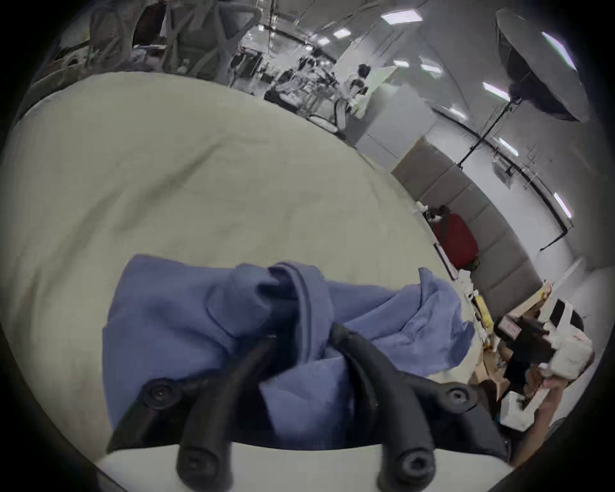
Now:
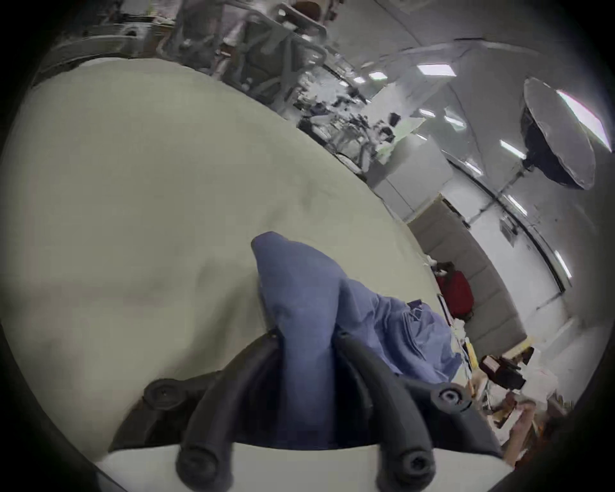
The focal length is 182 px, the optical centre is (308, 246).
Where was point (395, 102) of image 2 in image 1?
[365, 56]
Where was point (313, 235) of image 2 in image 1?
[178, 187]
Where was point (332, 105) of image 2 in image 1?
[298, 69]
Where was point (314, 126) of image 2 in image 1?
[282, 94]
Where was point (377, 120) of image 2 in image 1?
[347, 76]
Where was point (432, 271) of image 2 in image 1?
[425, 218]
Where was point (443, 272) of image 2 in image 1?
[438, 218]
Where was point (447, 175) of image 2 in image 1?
[430, 121]
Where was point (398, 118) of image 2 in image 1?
[368, 70]
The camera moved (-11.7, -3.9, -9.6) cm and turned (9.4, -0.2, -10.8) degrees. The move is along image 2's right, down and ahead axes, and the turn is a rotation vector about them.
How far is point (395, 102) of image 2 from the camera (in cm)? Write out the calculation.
Same point in image 1: (365, 56)
Lens distortion: too large to triangulate
Estimated depth ≈ 392.9 cm
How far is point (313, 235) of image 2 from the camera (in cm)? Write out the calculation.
Same point in image 1: (178, 187)
Lens distortion: too large to triangulate
Estimated depth ≈ 24.3 cm
